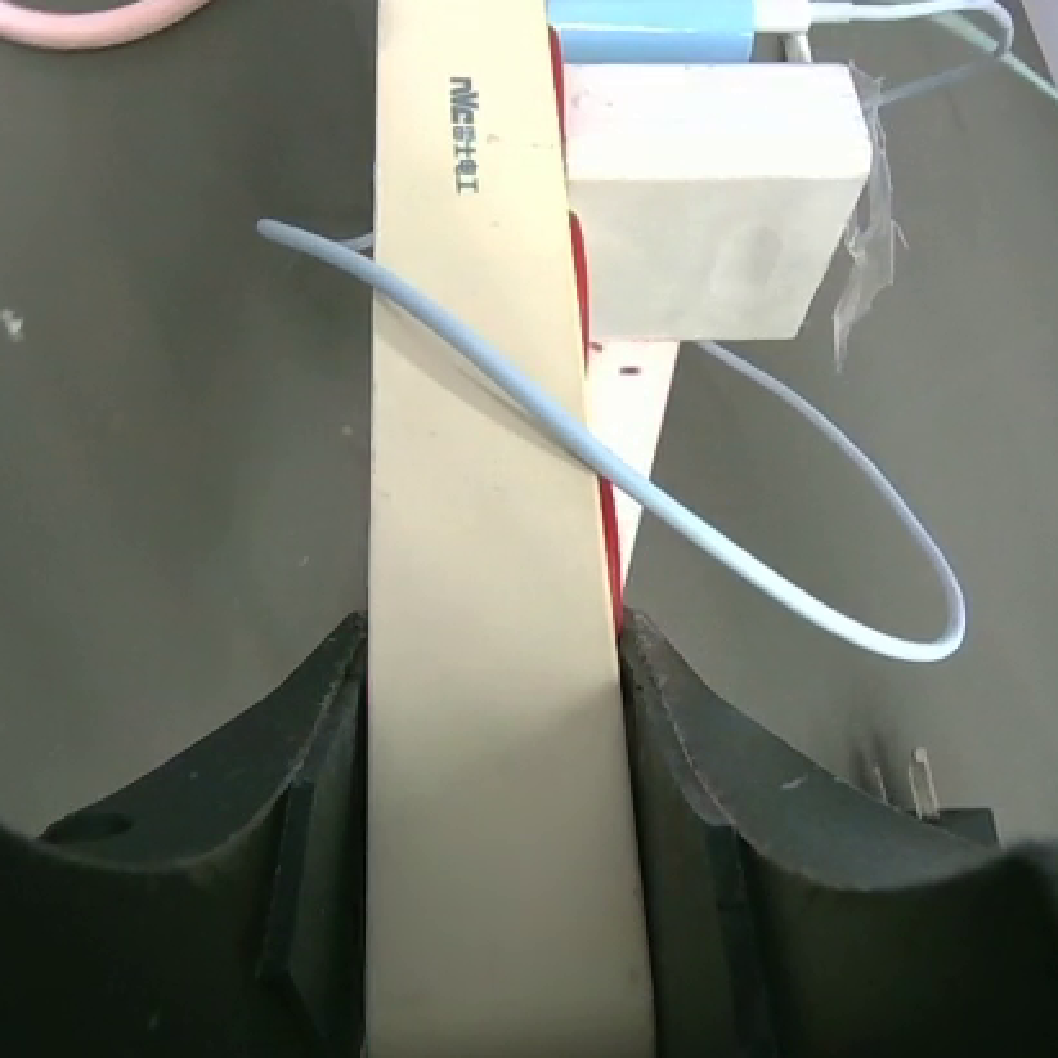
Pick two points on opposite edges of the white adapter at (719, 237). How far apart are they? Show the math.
Physical size ≈ 5.5 cm
Endpoints: (715, 66), (722, 339)
Size in the image = √((722 − 715)² + (339 − 66)²) = 273 px
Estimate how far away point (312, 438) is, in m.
0.24
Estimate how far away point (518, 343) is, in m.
0.13
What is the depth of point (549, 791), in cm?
10.5
